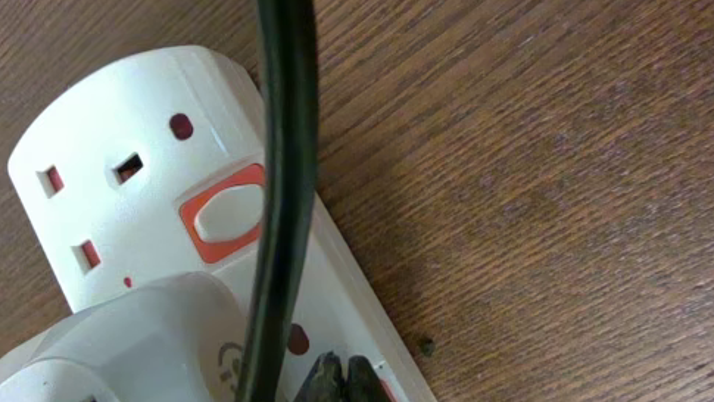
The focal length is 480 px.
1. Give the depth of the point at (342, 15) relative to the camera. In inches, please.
5.0
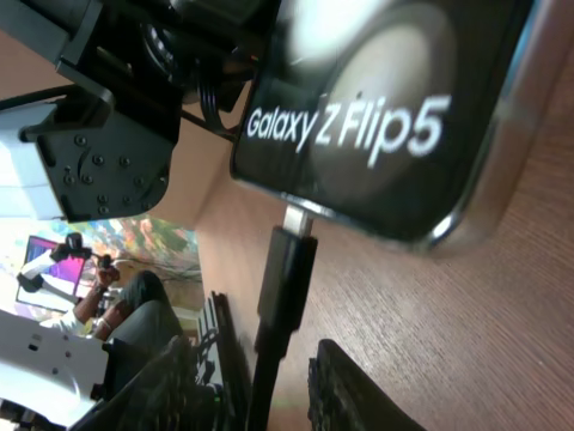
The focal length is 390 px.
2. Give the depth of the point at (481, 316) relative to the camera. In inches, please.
9.0
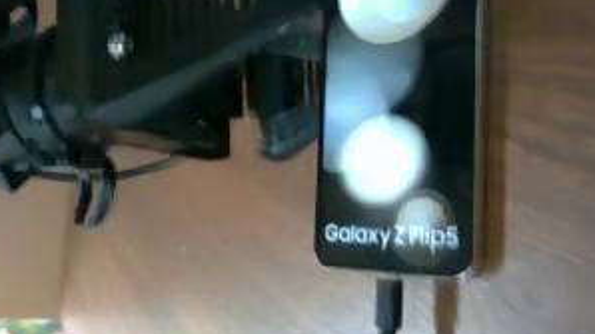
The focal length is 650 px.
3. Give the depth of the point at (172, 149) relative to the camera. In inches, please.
10.7
